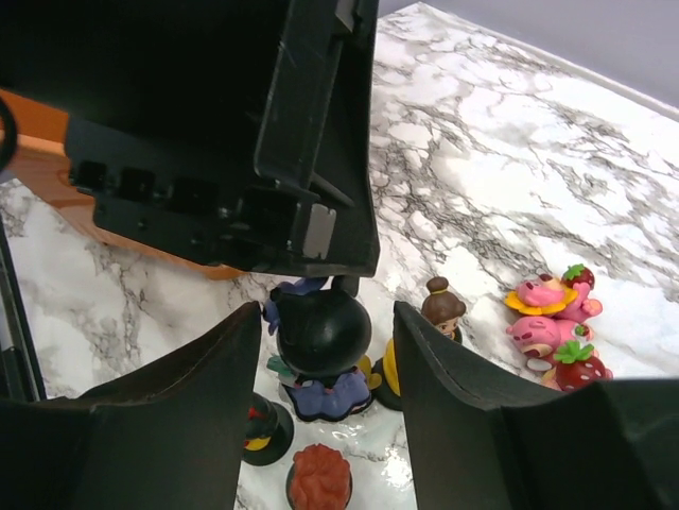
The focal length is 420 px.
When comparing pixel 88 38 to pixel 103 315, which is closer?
pixel 88 38

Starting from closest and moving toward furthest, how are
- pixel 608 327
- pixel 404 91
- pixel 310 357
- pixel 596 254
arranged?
pixel 310 357 → pixel 608 327 → pixel 596 254 → pixel 404 91

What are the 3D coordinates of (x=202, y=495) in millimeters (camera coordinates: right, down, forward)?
(-29, 49, 84)

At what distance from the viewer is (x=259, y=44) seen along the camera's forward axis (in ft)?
0.240

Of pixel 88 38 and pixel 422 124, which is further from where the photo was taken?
pixel 422 124

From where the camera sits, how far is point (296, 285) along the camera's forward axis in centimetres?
15.3

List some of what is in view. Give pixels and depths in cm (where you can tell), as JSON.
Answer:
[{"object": "brown-haired toy", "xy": [442, 308], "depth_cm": 30.5}, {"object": "black-headed purple toy", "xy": [324, 345], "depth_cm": 14.3}, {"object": "red toy", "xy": [318, 478], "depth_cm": 24.6}, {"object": "red bow", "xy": [255, 413]}, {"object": "marble table", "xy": [509, 149], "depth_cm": 48.0}]

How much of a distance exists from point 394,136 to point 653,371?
35.1 centimetres

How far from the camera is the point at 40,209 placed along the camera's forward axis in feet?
1.590

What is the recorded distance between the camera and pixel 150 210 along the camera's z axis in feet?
0.307

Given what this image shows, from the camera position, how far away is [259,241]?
0.087m

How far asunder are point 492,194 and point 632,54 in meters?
0.291

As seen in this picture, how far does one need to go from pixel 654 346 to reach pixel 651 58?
38.2 cm

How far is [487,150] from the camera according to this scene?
48.2 cm

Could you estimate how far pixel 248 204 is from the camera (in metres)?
0.084

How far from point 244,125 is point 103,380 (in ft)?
1.162

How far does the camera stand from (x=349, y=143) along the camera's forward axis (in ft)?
0.424

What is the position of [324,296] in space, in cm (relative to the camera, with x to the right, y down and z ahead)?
(-0.7, 1.4, 15.0)
